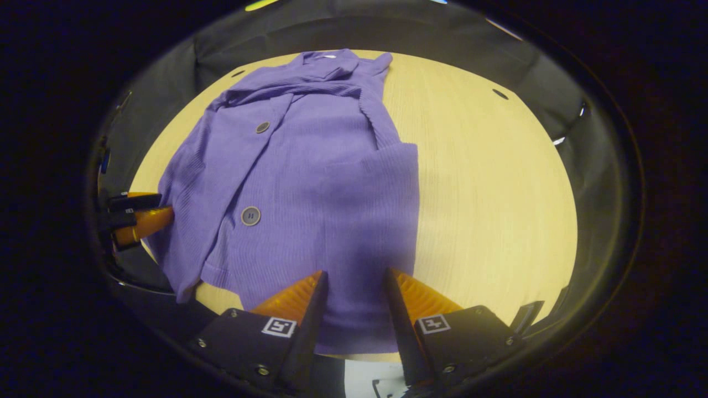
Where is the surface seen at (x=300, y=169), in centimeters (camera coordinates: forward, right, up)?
(17.4, -5.7, 3.9)

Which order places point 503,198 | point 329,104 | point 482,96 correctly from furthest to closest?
1. point 482,96
2. point 329,104
3. point 503,198

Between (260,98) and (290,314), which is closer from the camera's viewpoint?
(290,314)

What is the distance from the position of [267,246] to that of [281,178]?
7.9cm

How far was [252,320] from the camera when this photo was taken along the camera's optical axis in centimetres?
5.8

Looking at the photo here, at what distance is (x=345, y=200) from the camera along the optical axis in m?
0.157

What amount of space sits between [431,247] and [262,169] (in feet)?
0.643

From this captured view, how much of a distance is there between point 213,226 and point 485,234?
293mm

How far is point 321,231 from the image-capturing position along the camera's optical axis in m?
0.149

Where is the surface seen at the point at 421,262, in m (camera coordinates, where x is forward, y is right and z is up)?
(0.140, 0.059, -0.059)

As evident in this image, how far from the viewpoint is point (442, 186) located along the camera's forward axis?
16.8 cm

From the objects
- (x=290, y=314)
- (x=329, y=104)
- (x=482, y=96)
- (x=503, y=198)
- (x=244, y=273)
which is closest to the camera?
(x=290, y=314)

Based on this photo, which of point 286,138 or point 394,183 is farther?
point 286,138

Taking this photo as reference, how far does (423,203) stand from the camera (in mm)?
161

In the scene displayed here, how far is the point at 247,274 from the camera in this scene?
0.417ft

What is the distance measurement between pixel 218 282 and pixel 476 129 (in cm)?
41.4

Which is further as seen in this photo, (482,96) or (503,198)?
(482,96)

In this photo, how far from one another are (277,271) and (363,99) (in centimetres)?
24.6

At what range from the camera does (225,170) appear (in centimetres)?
17.7

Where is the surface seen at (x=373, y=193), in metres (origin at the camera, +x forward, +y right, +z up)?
(0.155, 0.017, 0.010)

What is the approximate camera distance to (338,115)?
19.6 cm

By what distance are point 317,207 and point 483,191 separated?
182 millimetres

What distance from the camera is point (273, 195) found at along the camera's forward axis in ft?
0.539
